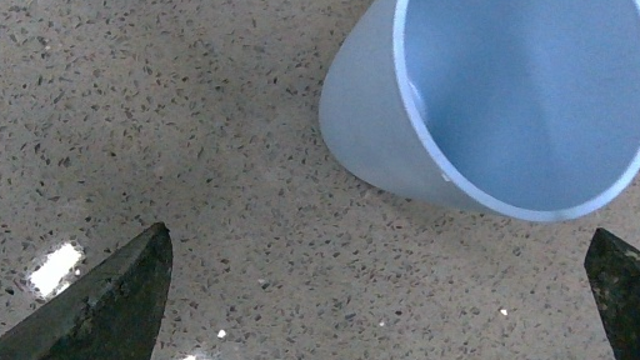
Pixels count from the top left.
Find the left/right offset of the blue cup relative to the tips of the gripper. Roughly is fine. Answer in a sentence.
I'd say 53mm to the right.
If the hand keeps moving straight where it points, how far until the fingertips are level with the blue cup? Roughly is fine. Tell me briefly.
Around 98mm to go.
